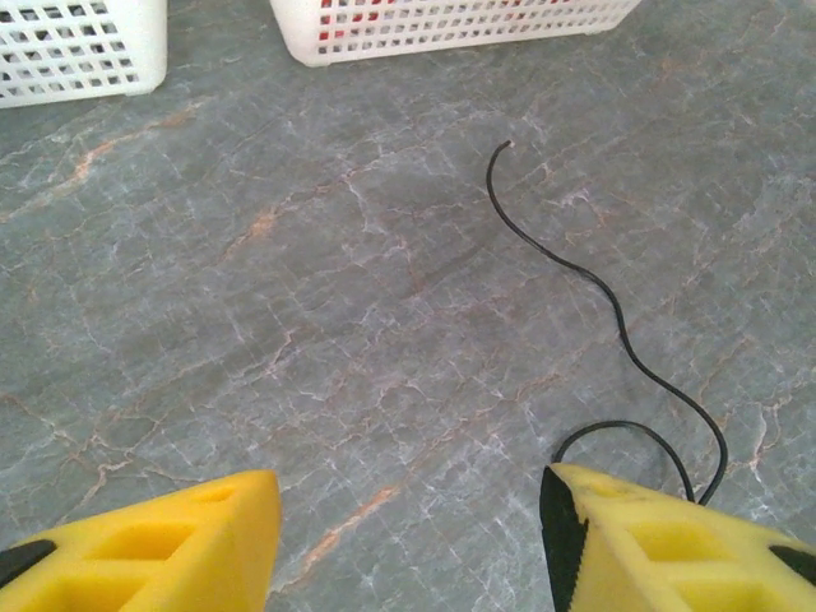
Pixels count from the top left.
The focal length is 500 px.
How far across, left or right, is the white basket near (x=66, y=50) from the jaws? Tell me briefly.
187 millimeters left, more or less.
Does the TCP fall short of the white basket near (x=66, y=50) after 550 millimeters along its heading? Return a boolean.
False
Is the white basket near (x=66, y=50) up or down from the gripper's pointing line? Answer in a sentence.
The gripper should go up.
